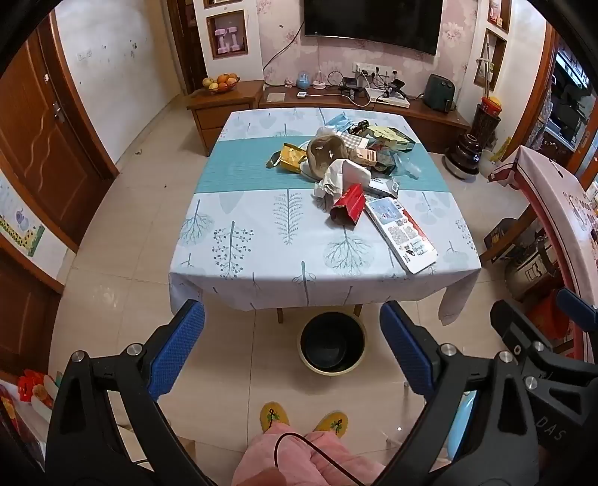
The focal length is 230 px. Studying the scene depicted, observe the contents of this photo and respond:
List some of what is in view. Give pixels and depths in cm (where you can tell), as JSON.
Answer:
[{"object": "red-clothed table", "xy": [552, 209]}, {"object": "TV cabinet", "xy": [336, 101], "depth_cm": 149.5}, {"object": "yellow packet", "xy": [289, 157], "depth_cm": 55.2}, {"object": "black-lined bin", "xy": [332, 343], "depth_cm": 89.8}, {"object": "red carton", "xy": [349, 206], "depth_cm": 43.4}, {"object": "flat white printed box", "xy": [402, 232], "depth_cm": 42.6}]

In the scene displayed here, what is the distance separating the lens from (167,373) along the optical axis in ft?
0.228

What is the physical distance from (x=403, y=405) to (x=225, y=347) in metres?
0.879

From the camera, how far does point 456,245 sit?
0.421 meters

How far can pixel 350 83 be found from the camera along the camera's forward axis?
1.713 meters

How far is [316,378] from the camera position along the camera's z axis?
862 millimetres

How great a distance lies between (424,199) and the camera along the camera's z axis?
496 mm

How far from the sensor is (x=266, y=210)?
48.5 centimetres

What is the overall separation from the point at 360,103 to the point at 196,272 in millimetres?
1635

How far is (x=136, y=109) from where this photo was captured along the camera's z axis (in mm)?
2047

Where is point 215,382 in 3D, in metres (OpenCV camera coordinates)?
(-0.353, 0.668, 0.854)

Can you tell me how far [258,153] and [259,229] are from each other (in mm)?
260

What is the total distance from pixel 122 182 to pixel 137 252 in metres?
0.955

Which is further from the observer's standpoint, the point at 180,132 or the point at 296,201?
the point at 180,132

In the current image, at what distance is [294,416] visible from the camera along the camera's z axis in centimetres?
76.0

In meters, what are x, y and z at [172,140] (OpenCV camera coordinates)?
(-1.262, -0.998, 2.021)

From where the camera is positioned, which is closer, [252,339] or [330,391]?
[330,391]
